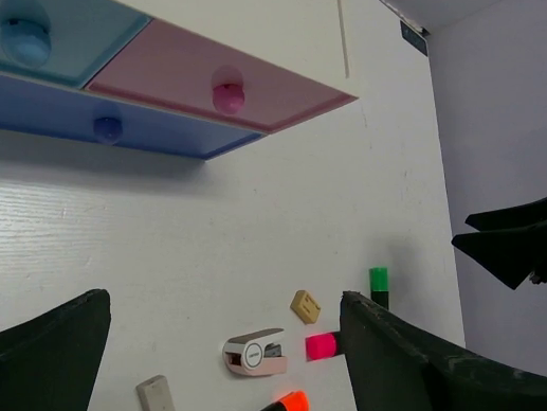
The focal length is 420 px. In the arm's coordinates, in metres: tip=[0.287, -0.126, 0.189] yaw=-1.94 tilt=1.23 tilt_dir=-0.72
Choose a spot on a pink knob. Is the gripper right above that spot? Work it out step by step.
Pink knob: pixel (228, 95)
Where the gripper would land: (45, 317)
Offset right in the picture ≈ 0.045 m
Offset up in the picture ≈ 0.124 m
Picture right, in the arm's axes = (cos(yaw), sin(yaw)) = (cos(-1.94), sin(-1.94)) = (-0.361, -0.933)
Picture up, in the arm's axes = (-sin(yaw), cos(yaw)) = (0.933, -0.361)
Move = offset right × picture right + offset up × picture up = 0.045 × (-0.361, -0.933) + 0.124 × (0.933, -0.361) = (0.099, -0.087) m
New position = tip + move = (0.287, -0.126) + (0.099, -0.087) = (0.386, -0.213) m
Length of the move = √(0.099² + (-0.087)²) = 0.132 m
Lined up (within 0.02 m)? 0.132 ≥ 0.02, so no
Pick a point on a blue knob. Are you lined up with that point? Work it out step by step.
Blue knob: pixel (25, 39)
Where the gripper would land: (45, 317)
Offset right in the picture ≈ -0.062 m
Offset up in the picture ≈ 0.102 m
Picture right, in the arm's axes = (cos(yaw), sin(yaw)) = (cos(-1.94), sin(-1.94)) = (-0.361, -0.933)
Picture up, in the arm's axes = (-sin(yaw), cos(yaw)) = (0.933, -0.361)
Move = offset right × picture right + offset up × picture up = -0.062 × (-0.361, -0.933) + 0.102 × (0.933, -0.361) = (0.118, 0.021) m
New position = tip + move = (0.287, -0.126) + (0.118, 0.021) = (0.405, -0.105) m
Length of the move = √(0.118² + 0.021²) = 0.120 m
Lined up (within 0.02 m)? 0.120 ≥ 0.02, so no
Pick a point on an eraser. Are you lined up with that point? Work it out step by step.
Eraser: pixel (155, 391)
Where the gripper would land: (45, 317)
Offset right in the picture ≈ 0.081 m
Offset up in the picture ≈ -0.052 m
Picture right, in the arm's axes = (cos(yaw), sin(yaw)) = (cos(-1.94), sin(-1.94)) = (-0.361, -0.933)
Picture up, in the arm's axes = (-sin(yaw), cos(yaw)) = (0.933, -0.361)
Move = offset right × picture right + offset up × picture up = 0.081 × (-0.361, -0.933) + (-0.052) × (0.933, -0.361) = (-0.078, -0.057) m
New position = tip + move = (0.287, -0.126) + (-0.078, -0.057) = (0.209, -0.183) m
Length of the move = √((-0.078)² + (-0.057)²) = 0.097 m
Lined up (within 0.02 m)? 0.097 ≥ 0.02, so no
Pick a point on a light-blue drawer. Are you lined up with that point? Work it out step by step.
Light-blue drawer: pixel (49, 37)
Where the gripper would land: (45, 317)
Offset right in the picture ≈ -0.054 m
Offset up in the picture ≈ 0.108 m
Picture right, in the arm's axes = (cos(yaw), sin(yaw)) = (cos(-1.94), sin(-1.94)) = (-0.361, -0.933)
Picture up, in the arm's axes = (-sin(yaw), cos(yaw)) = (0.933, -0.361)
Move = offset right × picture right + offset up × picture up = -0.054 × (-0.361, -0.933) + 0.108 × (0.933, -0.361) = (0.120, 0.011) m
New position = tip + move = (0.287, -0.126) + (0.120, 0.011) = (0.407, -0.115) m
Length of the move = √(0.120² + 0.011²) = 0.121 m
Lined up (within 0.02 m)? 0.121 ≥ 0.02, so no
